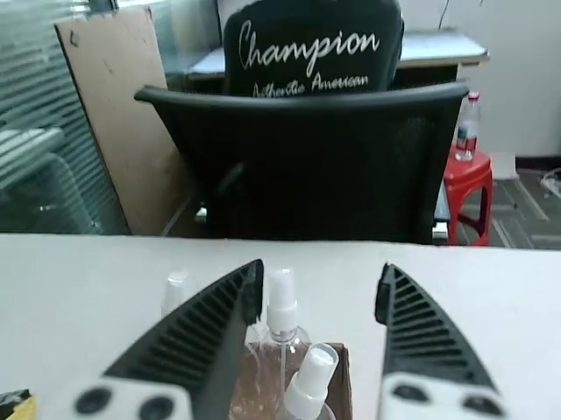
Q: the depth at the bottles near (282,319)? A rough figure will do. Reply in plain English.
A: It's 27 cm away.
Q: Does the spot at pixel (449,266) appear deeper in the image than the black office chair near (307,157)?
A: No.
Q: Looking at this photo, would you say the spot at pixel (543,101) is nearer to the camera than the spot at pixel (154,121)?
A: No.
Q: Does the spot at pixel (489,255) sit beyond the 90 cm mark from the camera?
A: No.
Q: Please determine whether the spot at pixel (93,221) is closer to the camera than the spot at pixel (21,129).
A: No.
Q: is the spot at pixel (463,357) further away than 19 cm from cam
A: No.
